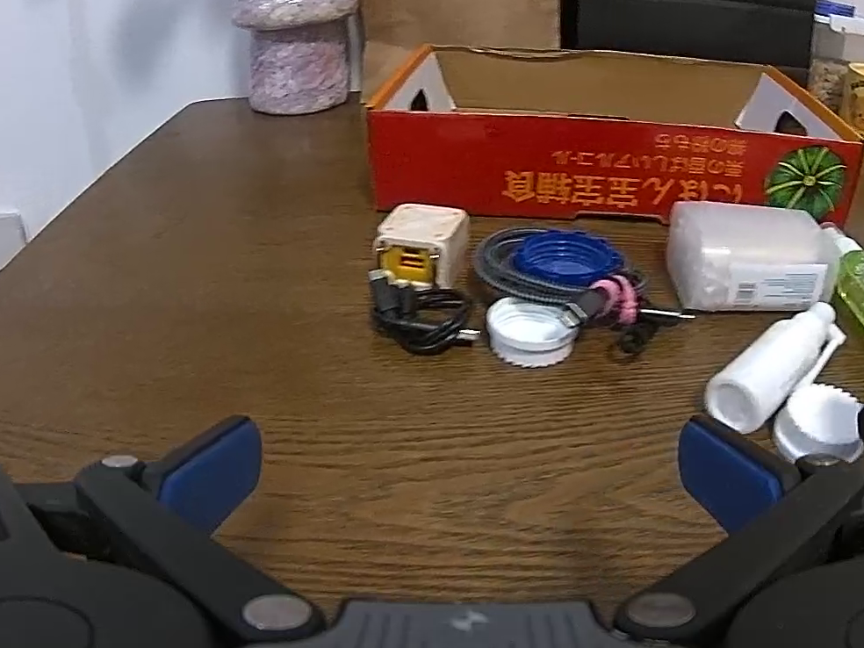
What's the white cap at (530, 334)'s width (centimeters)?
4.1 cm
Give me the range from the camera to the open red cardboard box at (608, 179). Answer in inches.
16.0 in
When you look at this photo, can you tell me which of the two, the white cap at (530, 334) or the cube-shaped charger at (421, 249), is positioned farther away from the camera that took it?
the cube-shaped charger
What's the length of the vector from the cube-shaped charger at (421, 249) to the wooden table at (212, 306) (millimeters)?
119 mm
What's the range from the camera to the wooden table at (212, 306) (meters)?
0.339 m
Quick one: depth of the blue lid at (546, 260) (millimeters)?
350 mm
